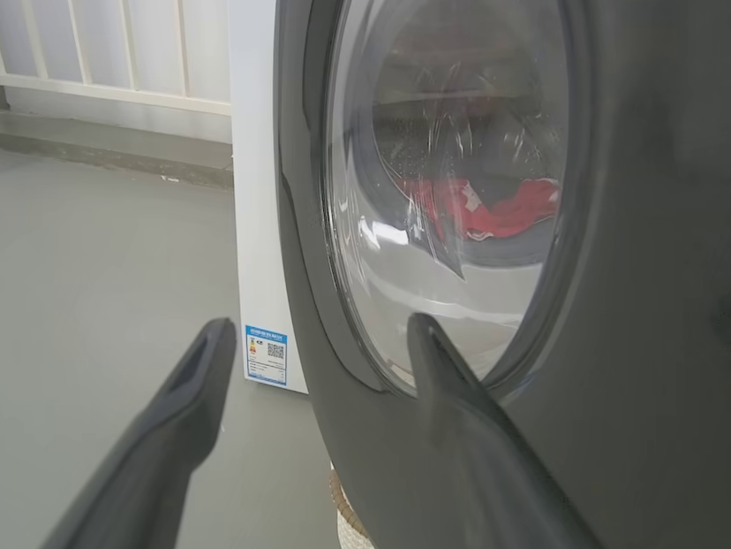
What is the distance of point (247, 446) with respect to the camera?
567 millimetres

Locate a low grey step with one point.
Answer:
[98, 145]

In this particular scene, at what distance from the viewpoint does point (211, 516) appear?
18.93 inches

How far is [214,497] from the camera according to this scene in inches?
19.71

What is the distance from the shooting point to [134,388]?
1.934 ft
